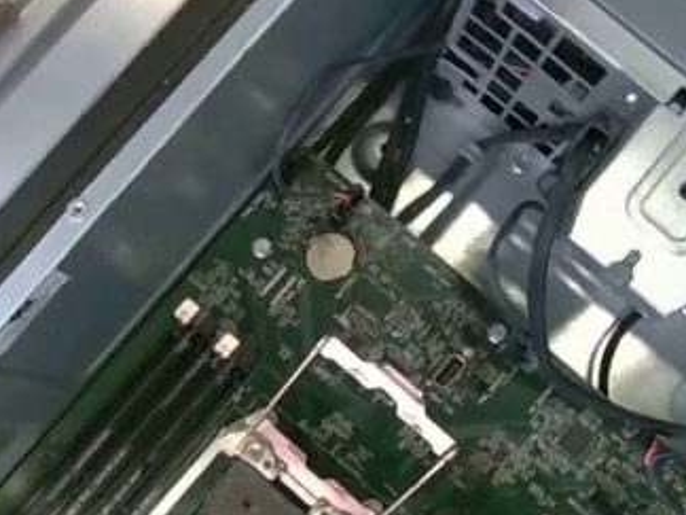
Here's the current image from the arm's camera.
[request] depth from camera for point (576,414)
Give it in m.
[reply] 0.339
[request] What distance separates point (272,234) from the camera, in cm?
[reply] 34.7
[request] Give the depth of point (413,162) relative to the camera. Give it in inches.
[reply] 14.7
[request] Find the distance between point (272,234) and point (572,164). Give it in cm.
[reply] 12.1
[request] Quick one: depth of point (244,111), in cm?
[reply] 25.1
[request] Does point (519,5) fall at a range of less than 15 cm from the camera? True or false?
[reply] false
